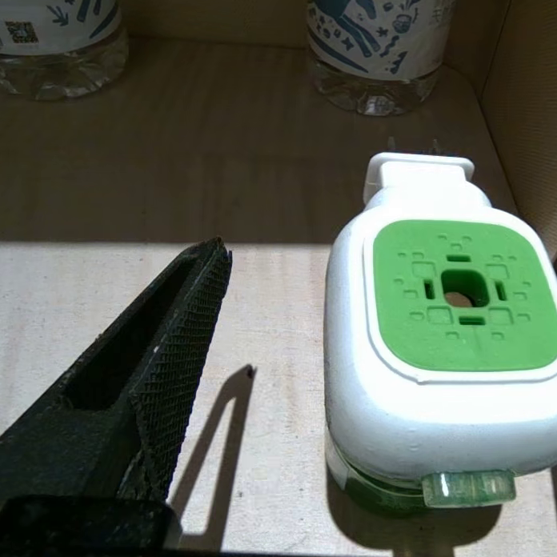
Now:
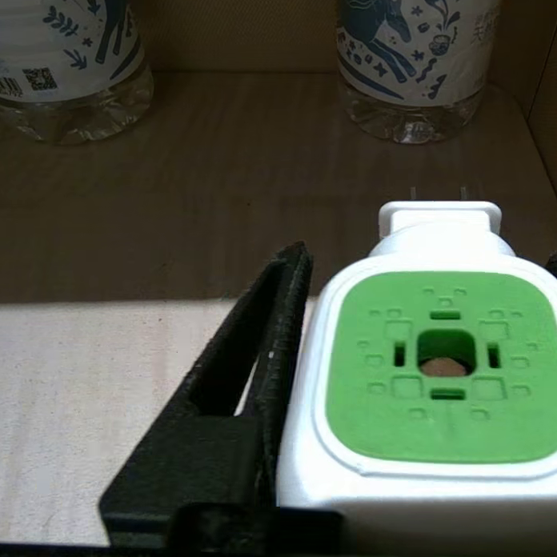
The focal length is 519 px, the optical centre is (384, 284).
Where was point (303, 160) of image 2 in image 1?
[273, 125]
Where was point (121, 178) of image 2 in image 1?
[98, 133]
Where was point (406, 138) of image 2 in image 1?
[369, 111]
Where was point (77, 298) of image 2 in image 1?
[60, 239]
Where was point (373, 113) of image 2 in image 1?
[339, 85]
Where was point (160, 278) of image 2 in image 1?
[139, 223]
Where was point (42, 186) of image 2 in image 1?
[20, 137]
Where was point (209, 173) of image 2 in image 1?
[184, 133]
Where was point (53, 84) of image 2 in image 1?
[34, 38]
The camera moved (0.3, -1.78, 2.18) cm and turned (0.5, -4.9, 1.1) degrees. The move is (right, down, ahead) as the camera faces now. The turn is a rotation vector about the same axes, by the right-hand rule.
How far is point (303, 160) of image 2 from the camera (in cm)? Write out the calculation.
Match in image 1: (273, 125)
Lens distortion: small
Corrected for the turn = (273, 125) rotated by (-0.5, 4.9, -1.1) degrees = (316, 134)
Disparity in y = 134 − 160 = -26 px
Pixels from centre = 134 − 284 = -150 px
Depth = (focal length × move down − pixels from centre × move ahead) / disparity = (519 × (-1.78) − (-150) × 2.18) / (-26) = (-923.82 − (-327)) / (-26) = -596.82 / (-26) = 23.0 cm
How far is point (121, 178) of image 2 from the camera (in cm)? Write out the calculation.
Match in image 1: (98, 133)
Lens distortion: small
Corrected for the turn = (98, 133) rotated by (-0.5, 4.9, -1.1) degrees = (151, 149)
Disparity in x = 151 − 121 = 30 px
Pixels from centre = 151 − 384 = -233 px
Depth = (focal length × move right − pixels from centre × move ahead) / disparity = (519 × 0.3 − (-233) × 2.18) / 30 = (155.7 − (-507.94)) / 30 = 663.64 / 30 = 22.1 cm
